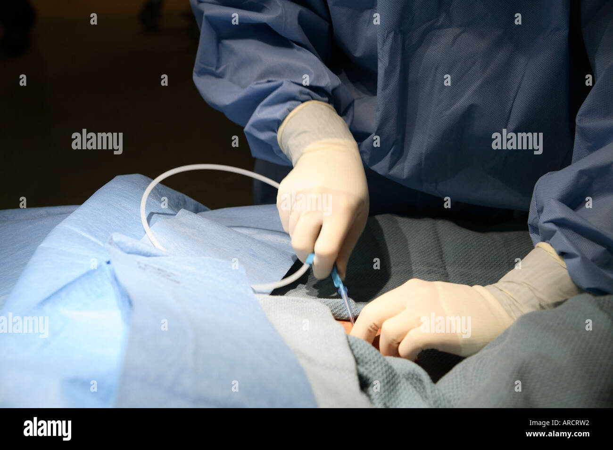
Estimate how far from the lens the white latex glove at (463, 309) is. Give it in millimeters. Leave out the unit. 721
